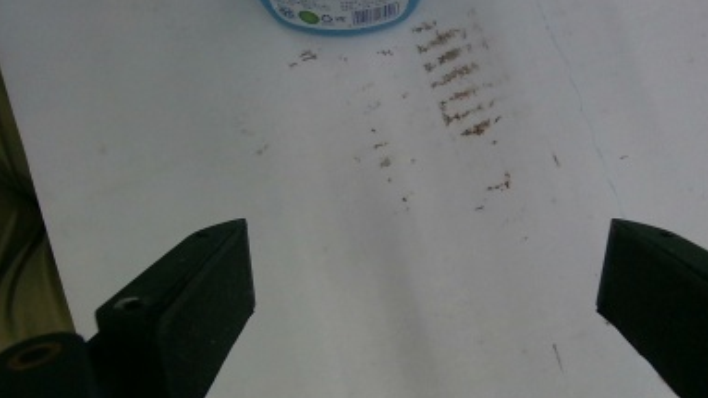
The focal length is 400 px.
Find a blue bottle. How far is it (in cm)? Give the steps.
Position in the image: (320, 13)
Edge pixels: (272, 13), (409, 13)
Size in pixels = 409 − 272 = 137 px
Real size ≈ 7.4 cm
Distance = focal length × real size / size in pixels = 400 × 7.4 / 137 = 21.6 cm
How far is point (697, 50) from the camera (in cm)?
23.3
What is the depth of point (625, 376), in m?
0.22
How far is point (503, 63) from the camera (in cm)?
22.9
